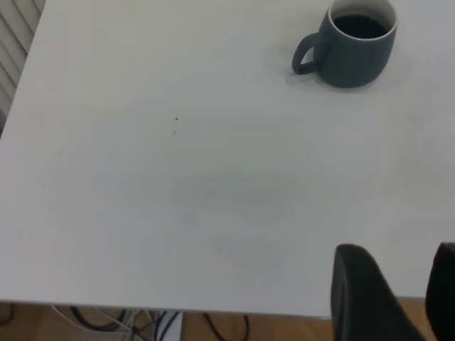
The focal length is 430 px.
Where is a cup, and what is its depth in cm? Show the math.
Location: (352, 46)
Opposite edges: (319, 29), (390, 53)
Apparent span = √((390 - 319)² + (53 - 29)²) = 75 px
Actual span ≈ 9.0 cm
Distance = focal length · actual span / apparent span = 430 · 9.0 / 75 = 51.6 cm
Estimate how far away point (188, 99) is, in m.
0.560
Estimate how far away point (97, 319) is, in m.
1.385
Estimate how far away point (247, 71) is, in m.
0.577
